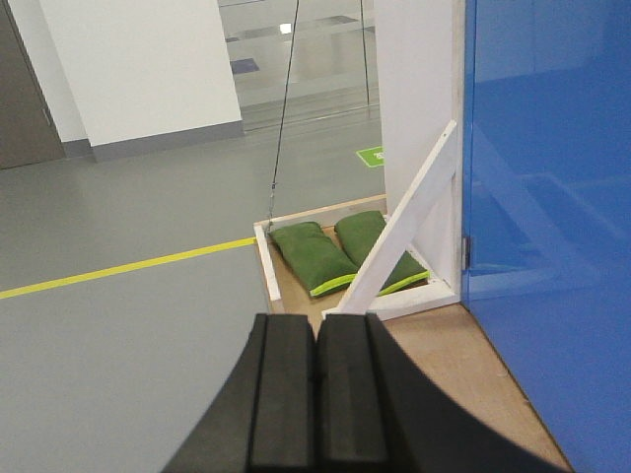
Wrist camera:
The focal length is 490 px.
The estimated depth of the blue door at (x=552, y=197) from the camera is 878 millimetres.
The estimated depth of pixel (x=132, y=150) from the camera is 3172 millimetres.
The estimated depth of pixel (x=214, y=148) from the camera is 3098 millimetres.
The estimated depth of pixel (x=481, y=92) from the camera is 1072 millimetres.
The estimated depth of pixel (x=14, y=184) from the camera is 3024 millimetres.
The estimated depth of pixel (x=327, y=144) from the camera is 2886 millimetres.
